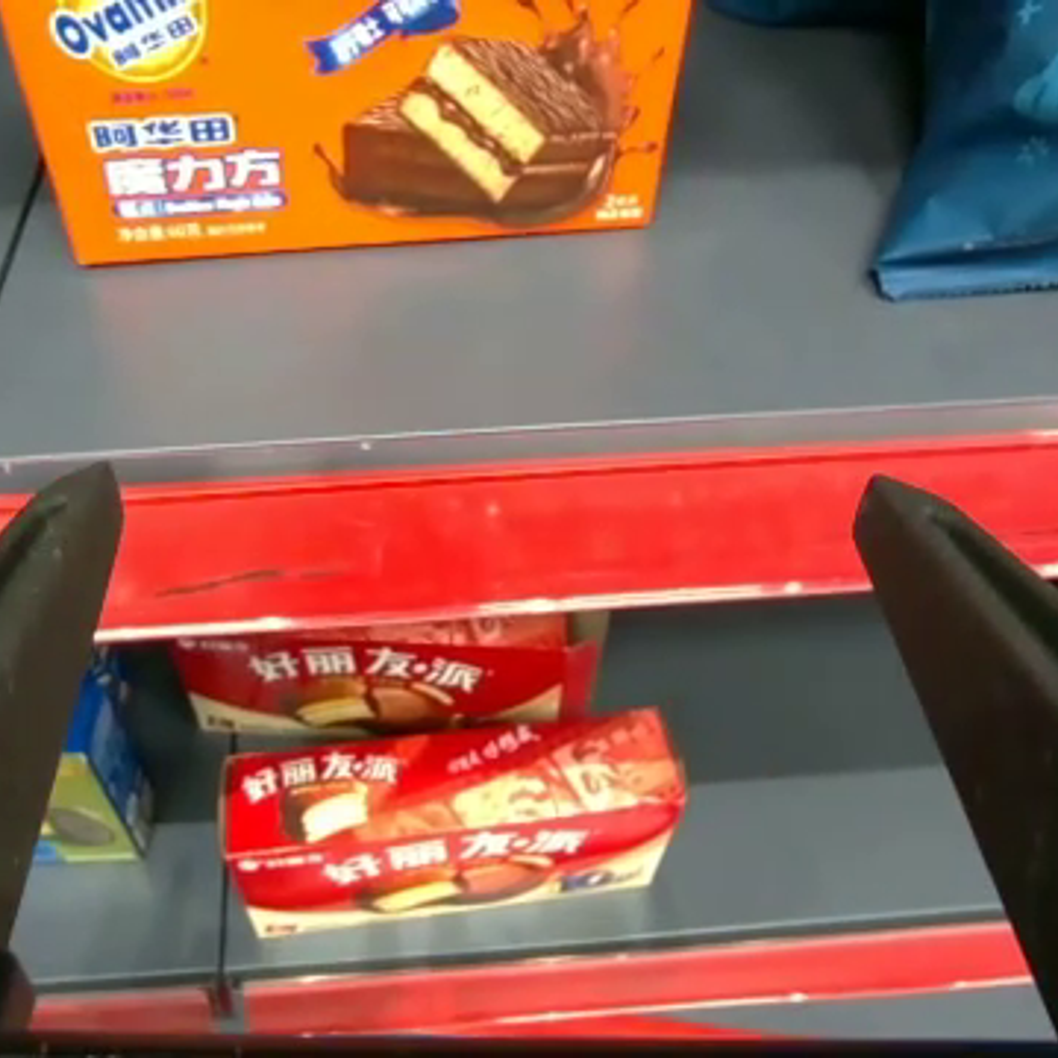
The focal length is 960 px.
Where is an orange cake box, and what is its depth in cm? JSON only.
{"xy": [345, 119], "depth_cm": 26.8}
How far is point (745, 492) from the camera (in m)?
0.249
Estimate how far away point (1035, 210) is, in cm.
26.8
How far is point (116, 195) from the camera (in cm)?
27.7
